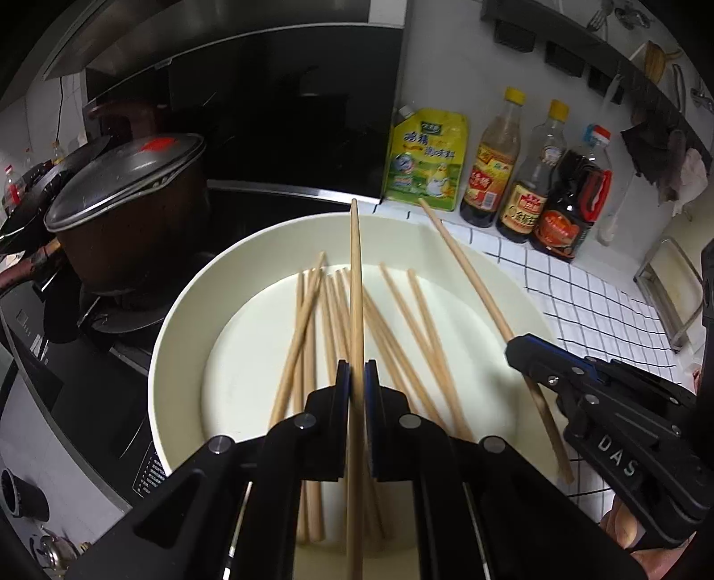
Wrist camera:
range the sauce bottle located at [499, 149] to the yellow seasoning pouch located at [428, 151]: 12.3 centimeters
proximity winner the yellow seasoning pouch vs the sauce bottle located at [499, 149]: the sauce bottle
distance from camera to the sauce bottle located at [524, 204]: 36.0 centimeters
